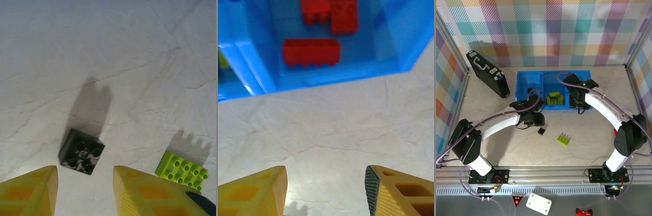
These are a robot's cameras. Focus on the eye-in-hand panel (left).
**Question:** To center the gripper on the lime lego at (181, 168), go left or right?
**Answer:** right

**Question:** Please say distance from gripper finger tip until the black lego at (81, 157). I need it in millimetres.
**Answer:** about 65 mm

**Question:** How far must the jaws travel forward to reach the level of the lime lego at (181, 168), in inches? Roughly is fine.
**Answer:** about 3 in

